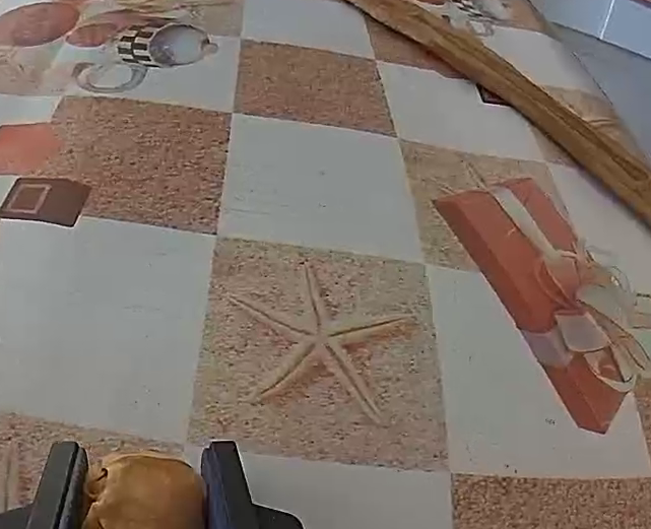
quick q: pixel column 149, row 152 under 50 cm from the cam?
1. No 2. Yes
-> 2
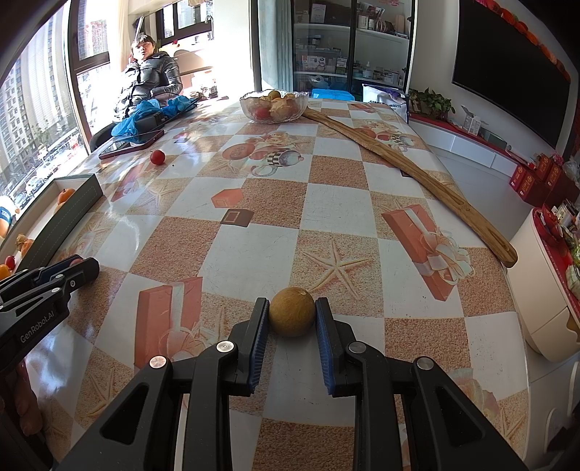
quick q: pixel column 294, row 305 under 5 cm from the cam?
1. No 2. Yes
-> 1
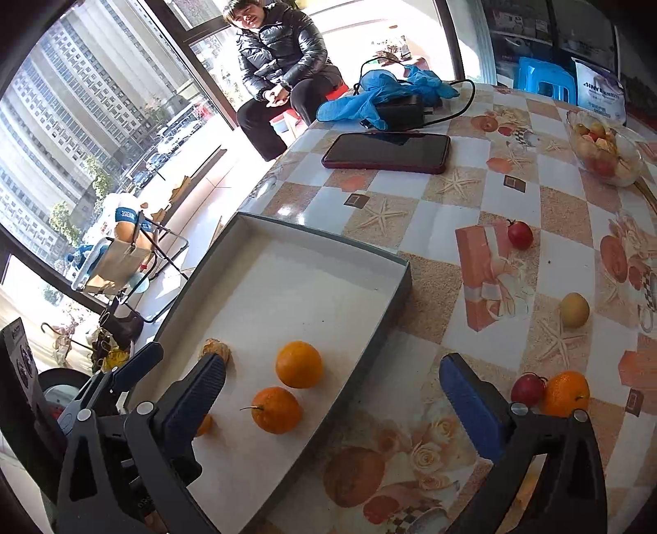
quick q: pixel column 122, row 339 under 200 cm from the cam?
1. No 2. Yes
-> 2
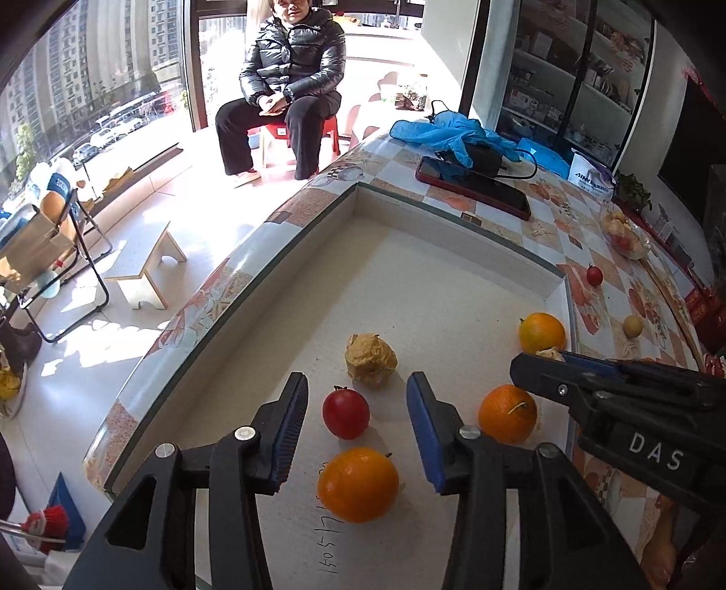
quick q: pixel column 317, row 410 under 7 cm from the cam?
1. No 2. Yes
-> 1
